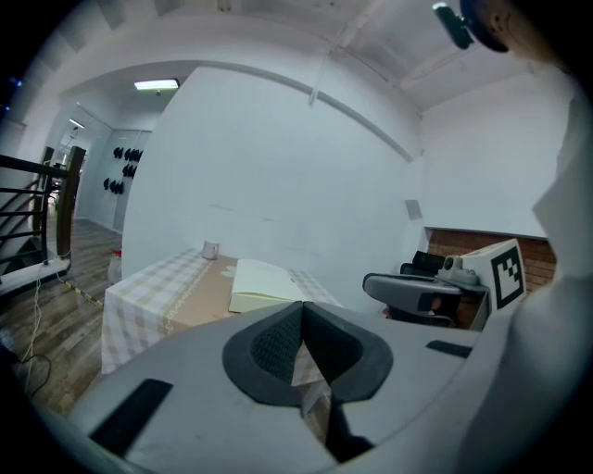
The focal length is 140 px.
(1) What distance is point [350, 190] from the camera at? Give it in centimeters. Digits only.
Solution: 84.2
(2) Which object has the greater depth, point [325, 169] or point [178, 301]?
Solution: point [325, 169]
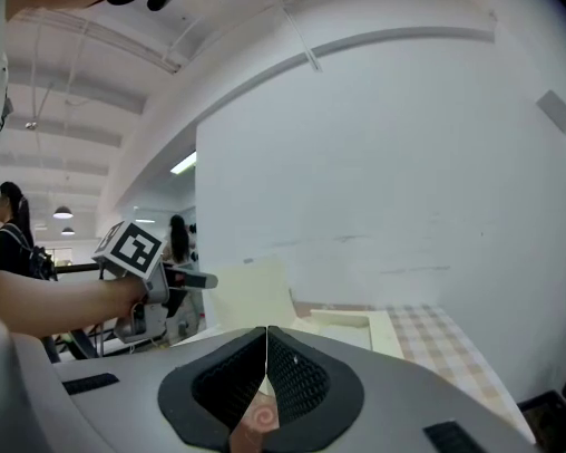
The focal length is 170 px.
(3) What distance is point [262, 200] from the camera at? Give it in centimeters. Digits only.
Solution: 87.5
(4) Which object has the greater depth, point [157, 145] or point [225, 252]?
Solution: point [157, 145]
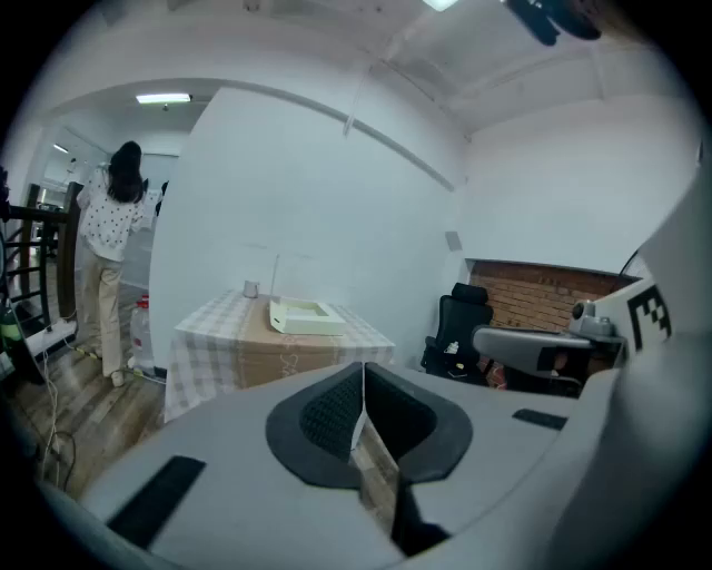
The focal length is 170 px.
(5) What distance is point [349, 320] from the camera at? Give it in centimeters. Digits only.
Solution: 91.1
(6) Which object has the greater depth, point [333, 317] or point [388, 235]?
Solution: point [388, 235]
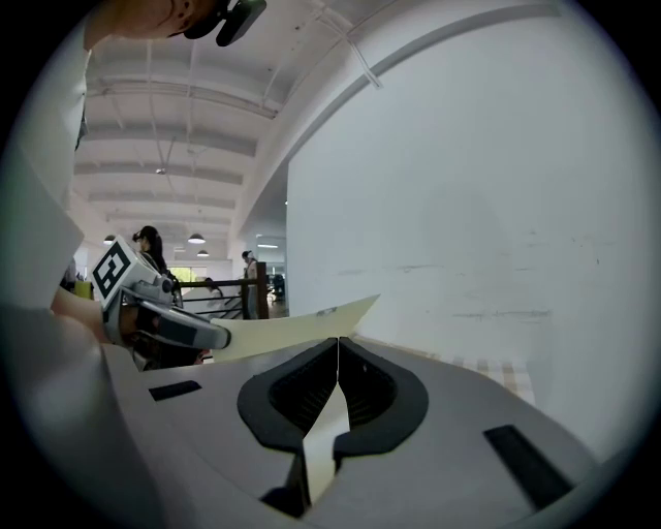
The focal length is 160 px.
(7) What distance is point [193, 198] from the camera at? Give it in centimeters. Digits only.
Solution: 364.7
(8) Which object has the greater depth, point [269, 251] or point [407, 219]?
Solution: point [269, 251]
